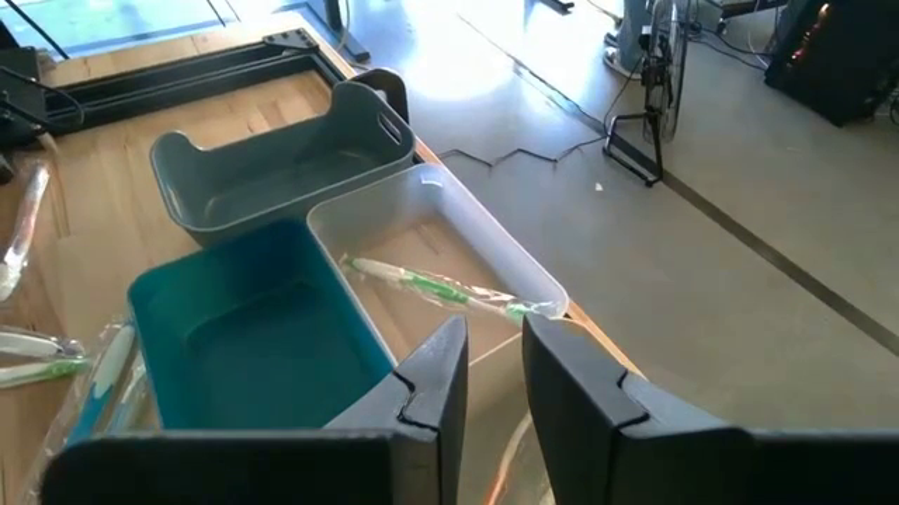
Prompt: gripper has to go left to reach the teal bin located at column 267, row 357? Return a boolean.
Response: true

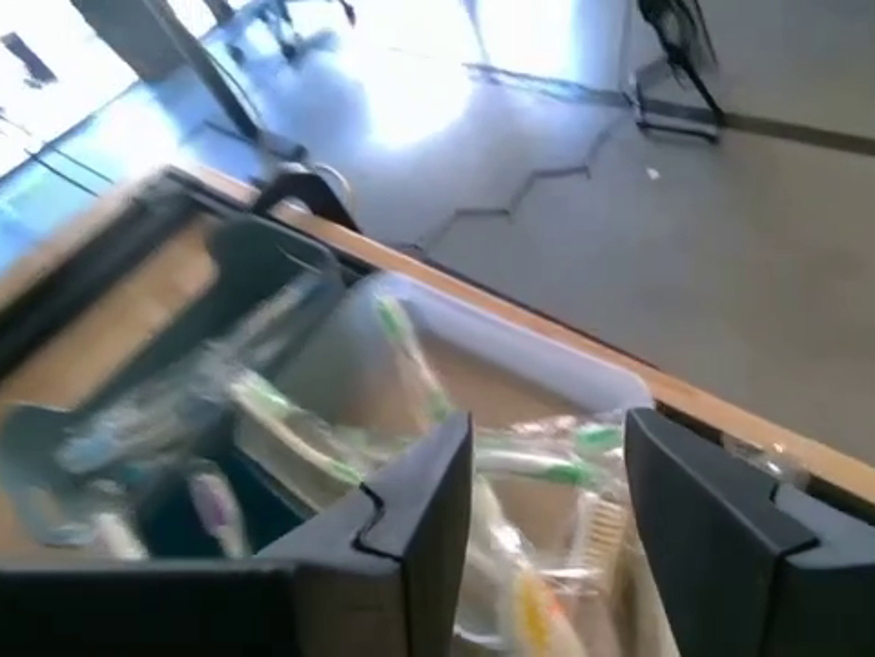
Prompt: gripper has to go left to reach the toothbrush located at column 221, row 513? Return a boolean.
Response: true

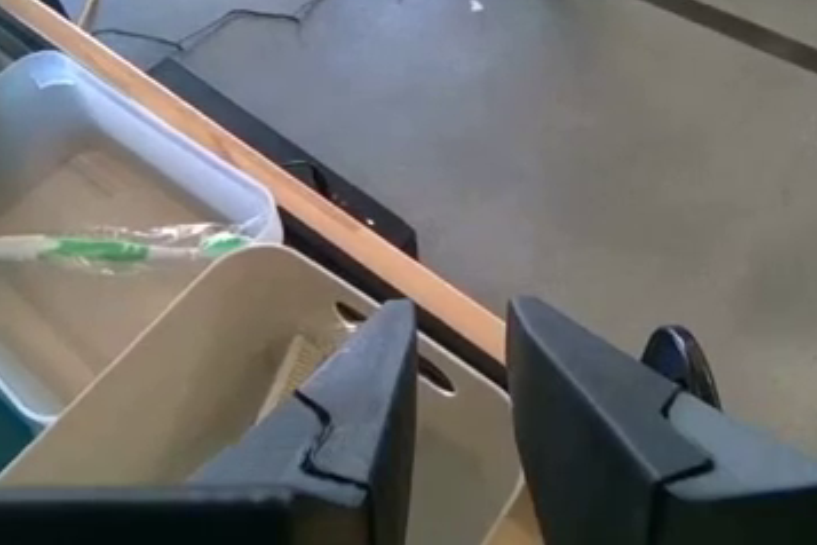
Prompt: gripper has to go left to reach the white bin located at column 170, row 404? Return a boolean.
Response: true

